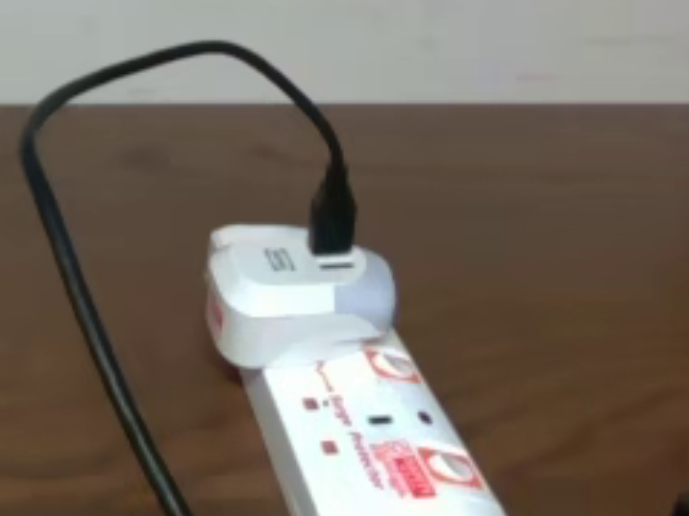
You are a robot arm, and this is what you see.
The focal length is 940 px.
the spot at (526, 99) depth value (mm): 709
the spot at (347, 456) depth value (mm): 317
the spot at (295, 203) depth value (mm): 512
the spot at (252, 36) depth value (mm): 613
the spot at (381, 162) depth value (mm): 587
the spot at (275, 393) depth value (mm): 342
